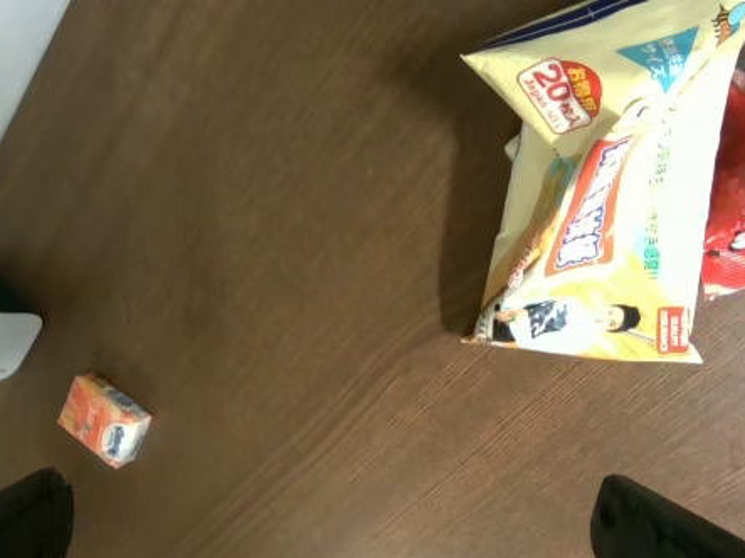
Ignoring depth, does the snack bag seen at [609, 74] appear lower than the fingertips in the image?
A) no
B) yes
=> A
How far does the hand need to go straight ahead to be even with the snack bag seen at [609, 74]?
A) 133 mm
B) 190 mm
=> B
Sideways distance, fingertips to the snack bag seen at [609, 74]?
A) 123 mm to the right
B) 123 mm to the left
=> A
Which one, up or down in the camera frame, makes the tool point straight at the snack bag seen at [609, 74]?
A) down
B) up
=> B
